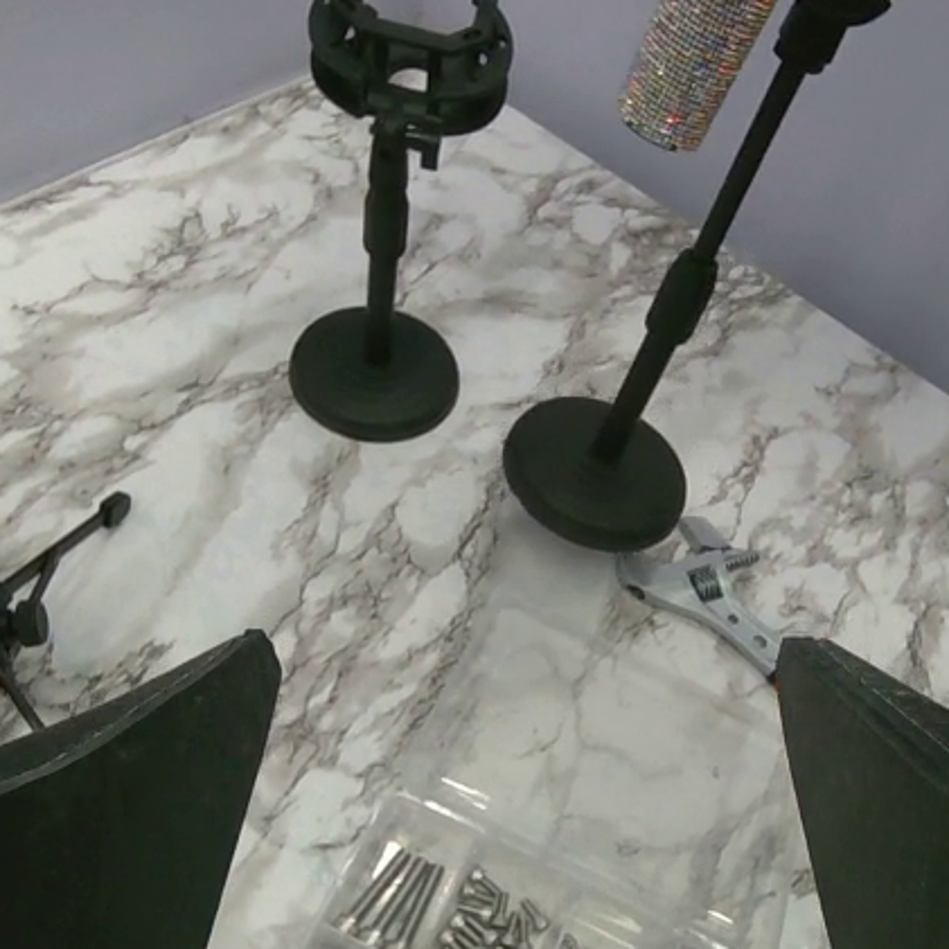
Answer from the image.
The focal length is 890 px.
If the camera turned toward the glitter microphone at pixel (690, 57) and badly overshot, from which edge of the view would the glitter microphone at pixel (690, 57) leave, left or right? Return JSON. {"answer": "left"}
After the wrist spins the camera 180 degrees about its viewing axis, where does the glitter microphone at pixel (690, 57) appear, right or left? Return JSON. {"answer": "left"}
